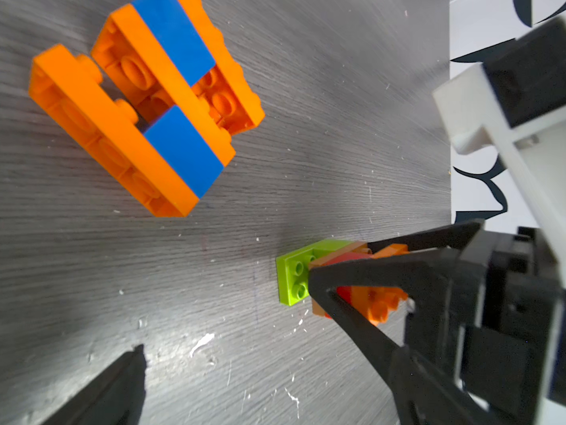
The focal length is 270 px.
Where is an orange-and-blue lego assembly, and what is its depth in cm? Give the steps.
Pixel: (160, 51)
Edges: (91, 156), (215, 28)
Apparent size = √((215 - 91)² + (156 - 28)²) = 178 px
Actual size ≈ 7.4 cm
Depth = focal length · actual size / apparent size = 270 · 7.4 / 178 = 11.2 cm
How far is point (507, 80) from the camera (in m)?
0.10
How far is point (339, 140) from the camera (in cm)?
25.2
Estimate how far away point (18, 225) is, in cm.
9.7
